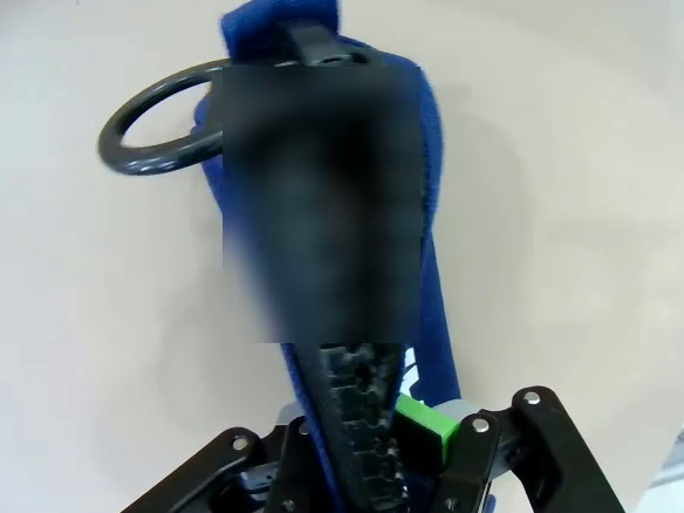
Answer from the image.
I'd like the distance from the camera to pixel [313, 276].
Approximately 0.072m.
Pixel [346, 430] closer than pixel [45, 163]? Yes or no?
Yes.
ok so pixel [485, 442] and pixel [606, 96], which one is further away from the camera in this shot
Pixel [606, 96].
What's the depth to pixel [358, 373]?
Approximately 0.077m.
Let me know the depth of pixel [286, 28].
Approximately 0.080m.
